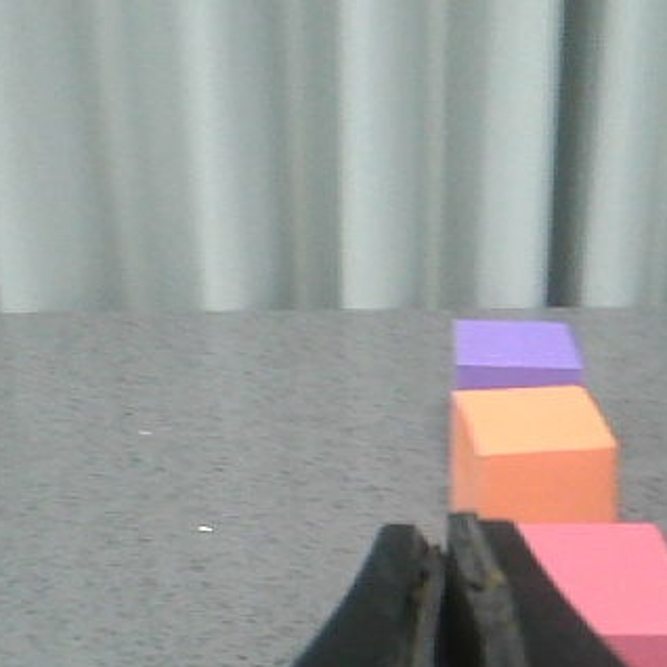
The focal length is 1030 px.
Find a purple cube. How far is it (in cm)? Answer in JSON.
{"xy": [498, 351], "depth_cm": 51.0}
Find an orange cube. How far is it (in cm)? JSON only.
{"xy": [531, 449], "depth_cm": 41.3}
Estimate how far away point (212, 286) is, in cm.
71.4
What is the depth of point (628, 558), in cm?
34.6
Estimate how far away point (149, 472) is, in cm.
51.0
